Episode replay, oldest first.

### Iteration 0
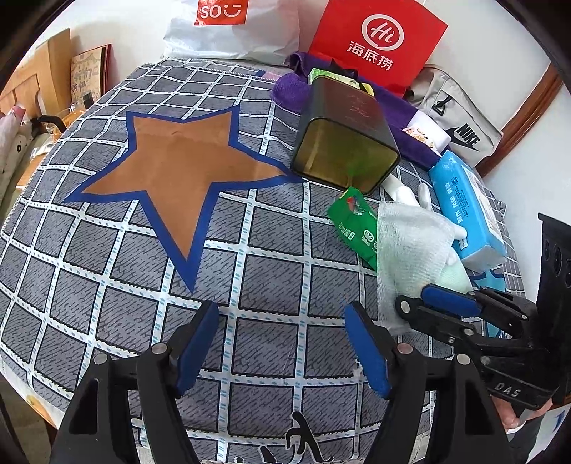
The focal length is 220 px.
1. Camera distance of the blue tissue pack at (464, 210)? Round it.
~20cm
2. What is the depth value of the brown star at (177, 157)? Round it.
~15cm
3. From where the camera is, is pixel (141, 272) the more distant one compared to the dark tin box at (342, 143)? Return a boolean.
false
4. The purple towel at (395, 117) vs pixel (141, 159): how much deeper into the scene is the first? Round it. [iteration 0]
~19cm
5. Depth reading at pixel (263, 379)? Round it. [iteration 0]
~11cm

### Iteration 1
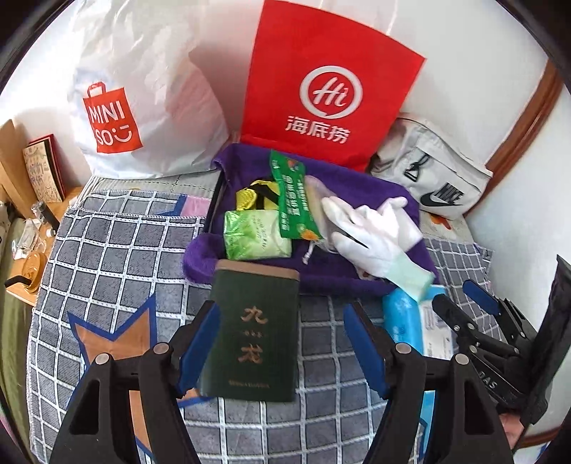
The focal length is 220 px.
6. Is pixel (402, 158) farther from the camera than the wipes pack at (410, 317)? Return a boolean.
true
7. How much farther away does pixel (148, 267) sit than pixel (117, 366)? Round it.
~16cm
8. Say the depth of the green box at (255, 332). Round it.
~17cm
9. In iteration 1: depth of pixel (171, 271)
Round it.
~23cm
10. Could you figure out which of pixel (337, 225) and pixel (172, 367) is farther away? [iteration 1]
pixel (337, 225)
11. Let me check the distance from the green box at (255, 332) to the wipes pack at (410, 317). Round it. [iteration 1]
~18cm
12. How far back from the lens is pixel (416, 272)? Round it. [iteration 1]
~23cm
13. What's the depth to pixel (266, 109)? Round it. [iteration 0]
~21cm
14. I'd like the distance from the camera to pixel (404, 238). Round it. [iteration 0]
~15cm
